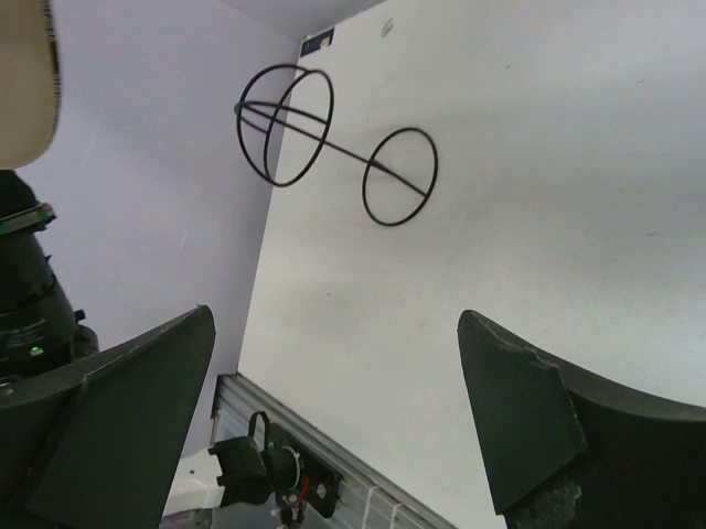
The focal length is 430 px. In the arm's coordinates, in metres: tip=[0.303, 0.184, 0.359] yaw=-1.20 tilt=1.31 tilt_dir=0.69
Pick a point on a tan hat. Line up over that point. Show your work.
Tan hat: pixel (30, 85)
Where the gripper would land: (647, 365)
Offset right in the image ≈ -0.086 m
Offset up in the image ≈ 0.097 m
Image right, in the arm's axes = (cos(yaw), sin(yaw)) = (cos(-1.20), sin(-1.20)) = (0.362, -0.932)
Image up, in the arm's axes = (-sin(yaw), cos(yaw)) = (0.932, 0.362)
Move = offset right × image right + offset up × image up = -0.086 × (0.362, -0.932) + 0.097 × (0.932, 0.362) = (0.059, 0.115) m
New position = tip + move = (0.303, 0.184) + (0.059, 0.115) = (0.362, 0.299) m
Distance to move = √(0.059² + 0.115²) = 0.129 m
Lined up to begin with (within 0.02 m)? 0.129 ≥ 0.02, so no
